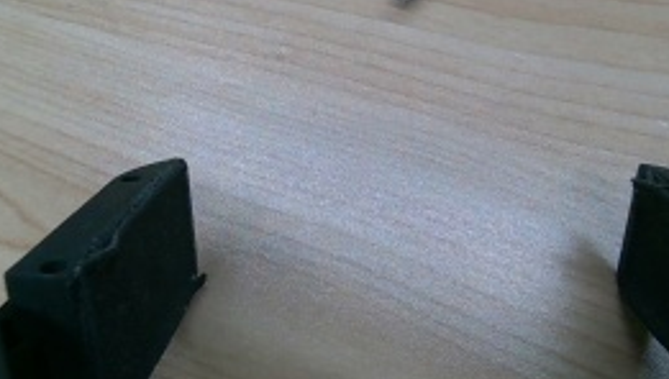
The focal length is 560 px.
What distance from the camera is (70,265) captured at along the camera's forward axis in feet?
0.203

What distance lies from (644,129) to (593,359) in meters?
0.051

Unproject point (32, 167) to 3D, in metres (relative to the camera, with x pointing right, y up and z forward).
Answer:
(-0.061, 0.004, 0.115)

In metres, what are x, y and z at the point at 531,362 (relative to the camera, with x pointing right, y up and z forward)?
(0.034, -0.030, 0.094)

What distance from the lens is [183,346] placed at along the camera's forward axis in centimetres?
9.8

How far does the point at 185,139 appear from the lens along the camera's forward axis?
116mm

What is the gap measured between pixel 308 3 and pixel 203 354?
0.082 meters

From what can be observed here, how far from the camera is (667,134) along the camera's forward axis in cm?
11.3

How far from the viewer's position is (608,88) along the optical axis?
118mm

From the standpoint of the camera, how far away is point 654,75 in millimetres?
119

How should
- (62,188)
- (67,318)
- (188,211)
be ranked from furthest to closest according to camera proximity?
(62,188) → (188,211) → (67,318)

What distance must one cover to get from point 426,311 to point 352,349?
0.048 ft

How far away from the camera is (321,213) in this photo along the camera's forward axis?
10.8 cm

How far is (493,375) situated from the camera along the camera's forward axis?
9.4 centimetres

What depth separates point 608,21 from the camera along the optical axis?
0.414ft

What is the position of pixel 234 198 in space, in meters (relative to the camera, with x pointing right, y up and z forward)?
(-0.019, -0.002, 0.110)

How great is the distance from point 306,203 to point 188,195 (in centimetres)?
2.7

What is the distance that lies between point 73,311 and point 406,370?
0.055 m

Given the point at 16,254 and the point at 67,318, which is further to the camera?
the point at 16,254

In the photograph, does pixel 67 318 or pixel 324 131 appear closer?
pixel 67 318

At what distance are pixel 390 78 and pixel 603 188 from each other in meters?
0.049

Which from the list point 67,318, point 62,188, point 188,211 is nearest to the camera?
point 67,318
